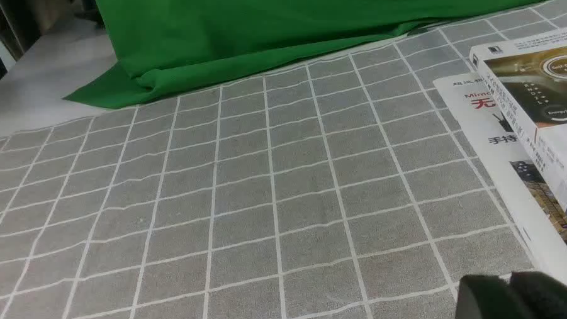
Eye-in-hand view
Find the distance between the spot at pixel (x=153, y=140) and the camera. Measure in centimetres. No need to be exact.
Estimated at 54 cm.
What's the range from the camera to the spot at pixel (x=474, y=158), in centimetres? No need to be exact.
Depth: 39 cm.
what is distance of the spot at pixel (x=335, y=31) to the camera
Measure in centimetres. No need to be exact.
Around 61 cm.
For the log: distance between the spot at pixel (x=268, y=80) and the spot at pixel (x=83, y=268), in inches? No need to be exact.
I get 11 in.
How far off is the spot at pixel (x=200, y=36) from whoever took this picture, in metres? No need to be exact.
Estimated at 0.59 m.
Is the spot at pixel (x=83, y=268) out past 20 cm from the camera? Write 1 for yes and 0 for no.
1
